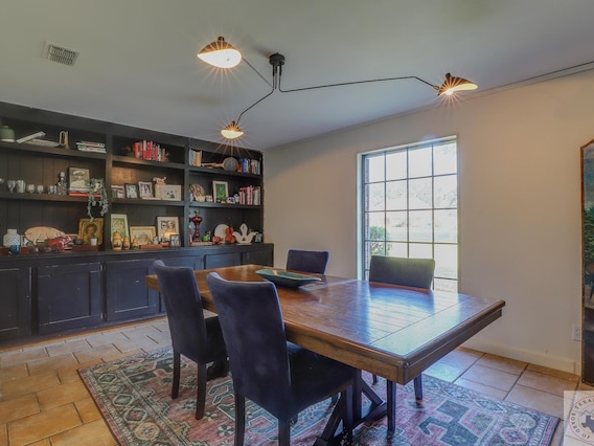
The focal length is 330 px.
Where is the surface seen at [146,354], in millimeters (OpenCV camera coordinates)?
(-1347, 1176, 2913)

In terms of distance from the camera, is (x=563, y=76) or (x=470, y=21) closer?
(x=470, y=21)

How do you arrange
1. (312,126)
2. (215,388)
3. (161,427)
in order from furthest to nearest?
(312,126)
(215,388)
(161,427)

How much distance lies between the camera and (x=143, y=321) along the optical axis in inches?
153

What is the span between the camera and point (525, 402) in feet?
7.09

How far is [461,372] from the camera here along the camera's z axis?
262 centimetres

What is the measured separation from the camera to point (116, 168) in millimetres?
4100

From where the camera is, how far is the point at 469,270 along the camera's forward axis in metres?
3.12

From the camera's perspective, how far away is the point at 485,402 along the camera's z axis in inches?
84.7

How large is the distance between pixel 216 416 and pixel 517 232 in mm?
2749

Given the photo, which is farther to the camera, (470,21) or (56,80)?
(56,80)

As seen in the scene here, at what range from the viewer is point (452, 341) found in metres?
1.35

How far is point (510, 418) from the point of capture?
1986mm

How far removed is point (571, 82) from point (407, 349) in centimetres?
272

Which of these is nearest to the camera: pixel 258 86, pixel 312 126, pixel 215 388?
pixel 215 388

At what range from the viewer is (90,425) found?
189cm

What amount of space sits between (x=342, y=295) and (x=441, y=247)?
185cm

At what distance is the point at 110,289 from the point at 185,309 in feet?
7.15

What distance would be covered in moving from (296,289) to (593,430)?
73.2 inches

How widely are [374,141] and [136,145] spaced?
289 centimetres

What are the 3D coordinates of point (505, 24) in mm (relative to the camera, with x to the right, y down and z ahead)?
(1226, -1166, 1956)

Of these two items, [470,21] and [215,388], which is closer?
[470,21]

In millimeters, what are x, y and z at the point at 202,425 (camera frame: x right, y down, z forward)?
(-551, 1175, 1894)
